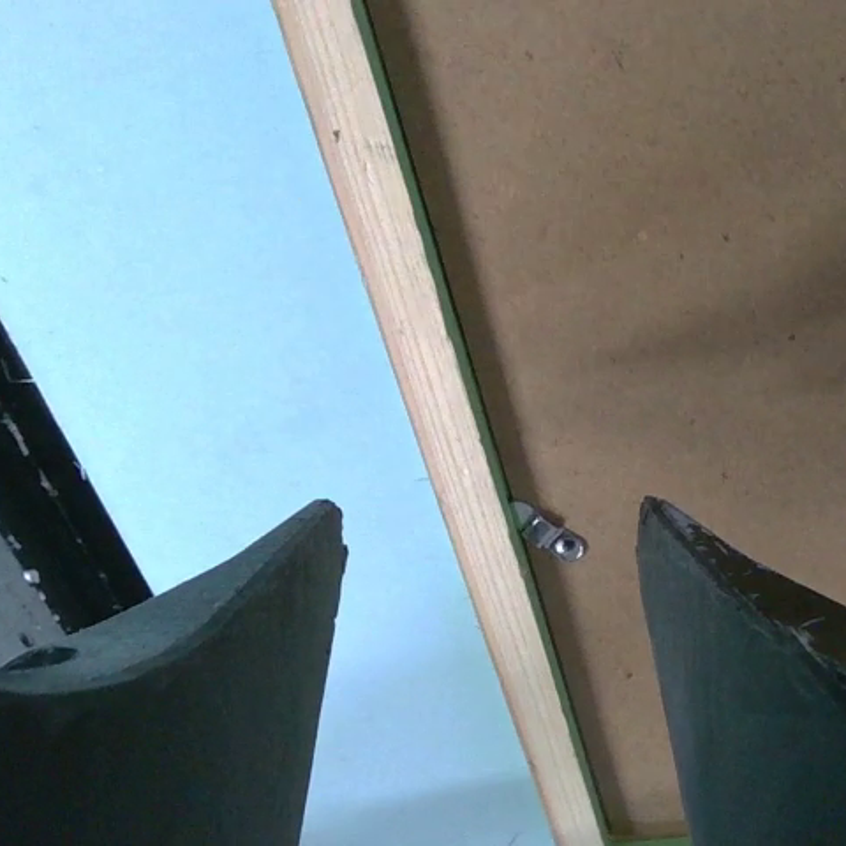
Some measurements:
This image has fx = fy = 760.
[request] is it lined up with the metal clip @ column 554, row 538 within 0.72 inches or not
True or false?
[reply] False
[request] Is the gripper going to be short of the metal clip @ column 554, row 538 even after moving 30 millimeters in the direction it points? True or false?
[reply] False
